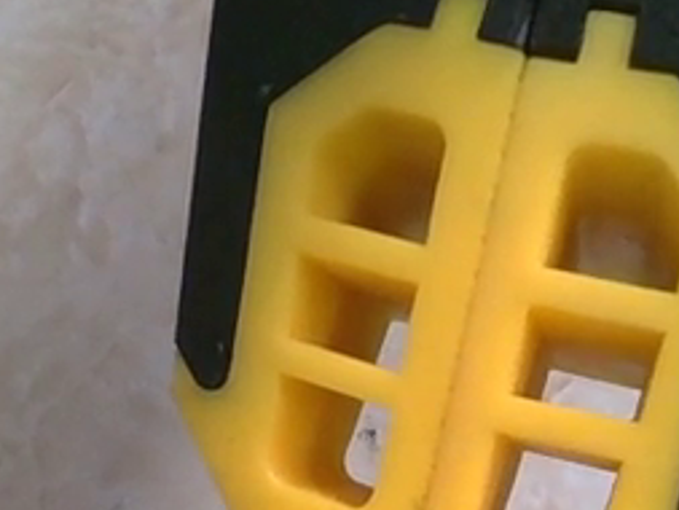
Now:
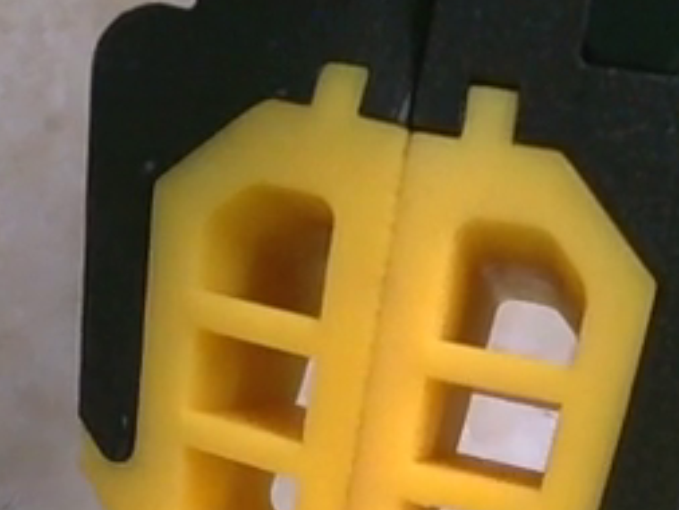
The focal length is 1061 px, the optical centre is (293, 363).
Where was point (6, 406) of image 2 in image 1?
[117, 412]
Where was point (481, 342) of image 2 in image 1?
moved
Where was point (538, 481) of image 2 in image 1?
moved
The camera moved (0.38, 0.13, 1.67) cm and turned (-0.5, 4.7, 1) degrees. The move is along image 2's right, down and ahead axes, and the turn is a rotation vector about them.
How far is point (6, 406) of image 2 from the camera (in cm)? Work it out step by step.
Same point in image 1: (117, 412)
Lens distortion: small
With the camera's turn undone = (117, 412) rotated by (0.5, -4.7, -1) degrees = (27, 407)
Parallax in x = 27 − 6 = 21 px
Pixels from centre = 27 − 293 = -266 px
Depth = (focal length × move right − pixels from centre × move ahead) / parallax = (1061 × 0.38 − (-266) × 1.67) / 21 = (403.18 − (-444.22)) / 21 = 847.4 / 21 = 40.4 cm
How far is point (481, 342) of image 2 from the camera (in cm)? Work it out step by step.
Same point in image 1: it moved, so can't triangulate
Depth by eye ≈ 9.4 cm
